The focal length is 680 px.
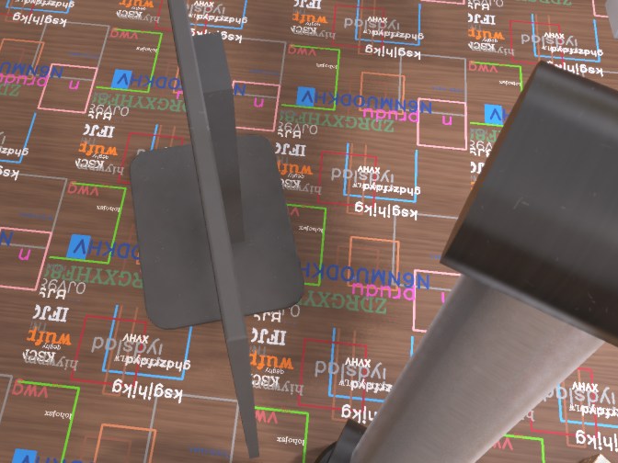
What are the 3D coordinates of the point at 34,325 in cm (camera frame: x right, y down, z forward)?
(-28.7, 9.9, 69.9)

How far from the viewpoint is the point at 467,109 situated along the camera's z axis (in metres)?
0.846

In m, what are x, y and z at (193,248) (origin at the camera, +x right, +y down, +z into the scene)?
(-0.126, 0.019, 0.735)

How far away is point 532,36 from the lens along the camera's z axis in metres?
0.902

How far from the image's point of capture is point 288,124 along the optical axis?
82.3 centimetres

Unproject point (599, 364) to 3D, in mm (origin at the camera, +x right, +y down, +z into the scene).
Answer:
(299, 137, 715)

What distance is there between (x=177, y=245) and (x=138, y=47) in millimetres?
292

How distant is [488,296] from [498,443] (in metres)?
0.441

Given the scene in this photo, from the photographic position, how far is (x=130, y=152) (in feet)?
2.607

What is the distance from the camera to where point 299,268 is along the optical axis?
0.732 m

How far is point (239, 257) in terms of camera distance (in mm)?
734

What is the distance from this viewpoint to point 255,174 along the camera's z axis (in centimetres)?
78.0

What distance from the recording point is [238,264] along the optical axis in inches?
28.75

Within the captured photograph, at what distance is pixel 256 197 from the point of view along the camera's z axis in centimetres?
76.7

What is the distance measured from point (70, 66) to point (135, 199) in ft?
0.722

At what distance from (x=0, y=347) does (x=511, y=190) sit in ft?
2.010

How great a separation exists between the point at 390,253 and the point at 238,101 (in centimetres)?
26.7

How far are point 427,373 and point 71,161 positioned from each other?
570mm
